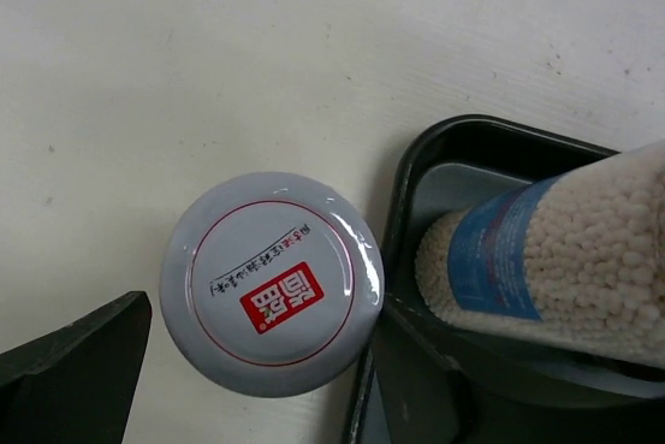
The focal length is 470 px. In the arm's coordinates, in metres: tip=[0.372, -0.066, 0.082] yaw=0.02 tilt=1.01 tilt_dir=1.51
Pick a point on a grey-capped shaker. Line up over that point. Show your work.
Grey-capped shaker: pixel (269, 276)
Spot straight below the gripper: (256, 303)
Gap right in the image ≈ 0.001 m
Gap up in the image ≈ 0.007 m
Image right, in the arm's axes = (cos(yaw), sin(yaw)) = (cos(0.02), sin(0.02)) = (1.000, 0.020)
Image up, in the arm's axes = (-sin(yaw), cos(yaw)) = (-0.020, 1.000)
Move = gap right × image right + gap up × image up = 0.001 × (1.000, 0.020) + 0.007 × (-0.020, 1.000) = (0.001, 0.007) m
Goal = tip + move = (0.372, -0.066) + (0.001, 0.007) = (0.373, -0.059) m
Distance to move = √(0.001² + 0.007²) = 0.007 m
Lined up already (within 0.02 m)? 0.007 < 0.02, so yes
